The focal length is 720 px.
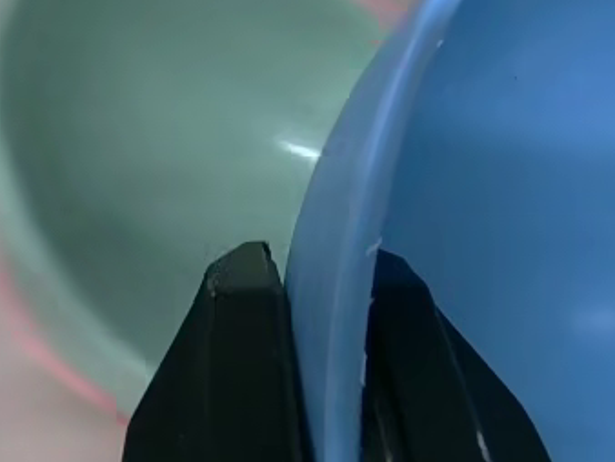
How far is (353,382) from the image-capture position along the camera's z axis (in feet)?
0.21

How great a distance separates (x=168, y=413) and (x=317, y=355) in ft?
0.05

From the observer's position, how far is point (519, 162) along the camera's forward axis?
0.13m

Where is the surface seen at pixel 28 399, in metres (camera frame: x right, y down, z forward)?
(-0.071, 0.043, 0.179)

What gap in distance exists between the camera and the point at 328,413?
0.209 ft

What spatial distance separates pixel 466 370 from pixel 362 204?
19mm

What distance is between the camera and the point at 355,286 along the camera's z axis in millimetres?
65

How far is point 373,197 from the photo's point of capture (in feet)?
0.21

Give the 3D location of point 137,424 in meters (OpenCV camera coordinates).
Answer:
(-0.016, 0.018, 0.065)

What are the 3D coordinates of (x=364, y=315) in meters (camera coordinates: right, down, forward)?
(0.005, 0.007, 0.065)

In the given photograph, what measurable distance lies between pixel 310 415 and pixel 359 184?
0.02 metres

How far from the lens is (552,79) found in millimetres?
127

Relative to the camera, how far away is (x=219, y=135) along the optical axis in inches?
8.34

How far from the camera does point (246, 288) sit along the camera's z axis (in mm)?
74

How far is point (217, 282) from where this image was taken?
76 millimetres
